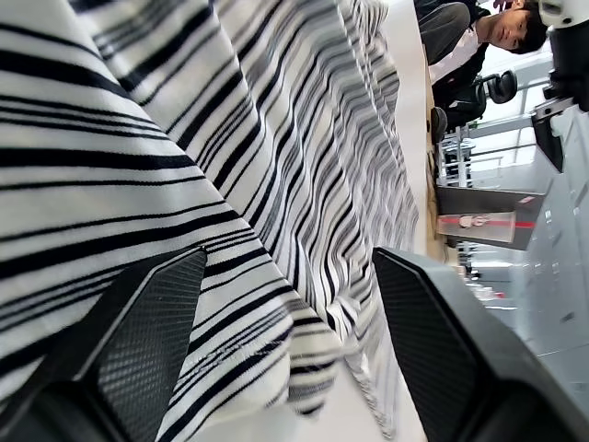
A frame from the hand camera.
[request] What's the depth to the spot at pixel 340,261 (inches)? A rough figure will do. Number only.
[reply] 7
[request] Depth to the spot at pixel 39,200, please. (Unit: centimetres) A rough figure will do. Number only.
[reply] 7
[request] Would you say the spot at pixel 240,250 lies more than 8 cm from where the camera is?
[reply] yes
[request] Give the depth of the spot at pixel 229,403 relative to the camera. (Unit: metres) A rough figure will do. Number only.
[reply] 0.11
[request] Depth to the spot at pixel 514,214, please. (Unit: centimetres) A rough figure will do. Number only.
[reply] 73
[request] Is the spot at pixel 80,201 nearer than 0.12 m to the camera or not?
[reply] yes
